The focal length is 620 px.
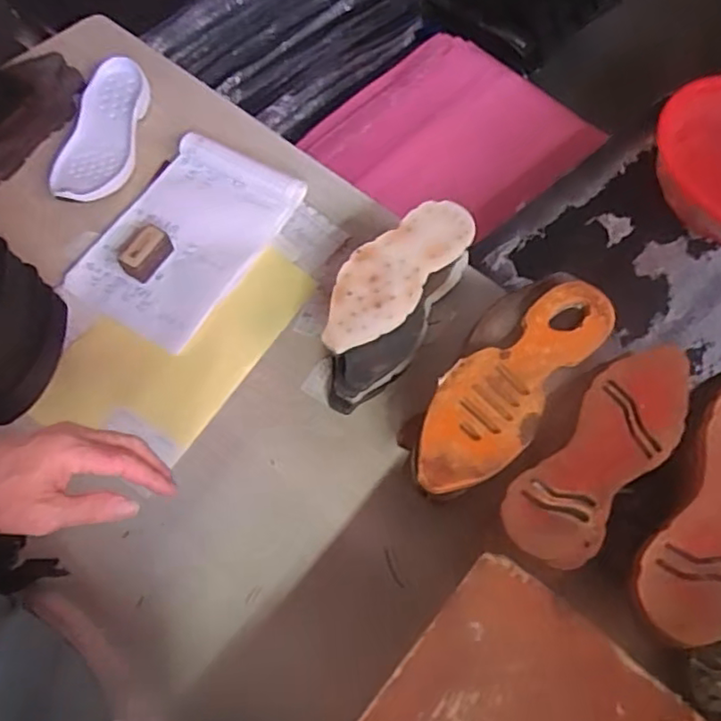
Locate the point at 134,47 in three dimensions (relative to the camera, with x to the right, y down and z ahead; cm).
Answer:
(-37.2, -51.4, 101.9)

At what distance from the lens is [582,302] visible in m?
0.70

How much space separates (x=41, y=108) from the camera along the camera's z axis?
92.1cm

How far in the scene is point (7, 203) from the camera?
0.91 metres

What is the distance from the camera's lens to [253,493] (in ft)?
2.38

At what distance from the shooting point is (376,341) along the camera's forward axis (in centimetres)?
69.3

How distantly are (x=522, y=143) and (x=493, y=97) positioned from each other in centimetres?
19.1

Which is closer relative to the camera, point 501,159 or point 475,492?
point 475,492

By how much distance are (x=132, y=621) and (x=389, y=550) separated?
29.2 cm

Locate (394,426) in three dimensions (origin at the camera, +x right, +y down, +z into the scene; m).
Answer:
(0.042, 0.082, 0.767)

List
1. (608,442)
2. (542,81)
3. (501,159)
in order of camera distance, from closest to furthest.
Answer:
(608,442) < (501,159) < (542,81)

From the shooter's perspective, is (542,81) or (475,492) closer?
(475,492)

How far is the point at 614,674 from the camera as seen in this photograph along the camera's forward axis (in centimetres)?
47.1

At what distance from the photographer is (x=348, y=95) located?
5.765 ft

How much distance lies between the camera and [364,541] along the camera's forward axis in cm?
71.9

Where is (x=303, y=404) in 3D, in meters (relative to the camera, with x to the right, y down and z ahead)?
(-0.071, 0.055, 0.772)

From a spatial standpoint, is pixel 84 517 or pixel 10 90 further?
pixel 10 90

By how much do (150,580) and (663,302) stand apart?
3.423ft

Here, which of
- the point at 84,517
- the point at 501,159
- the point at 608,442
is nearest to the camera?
the point at 84,517

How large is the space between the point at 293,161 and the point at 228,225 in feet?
0.50

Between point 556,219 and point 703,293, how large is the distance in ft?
1.05

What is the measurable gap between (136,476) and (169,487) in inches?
1.10

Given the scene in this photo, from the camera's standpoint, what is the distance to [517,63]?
1.90 meters
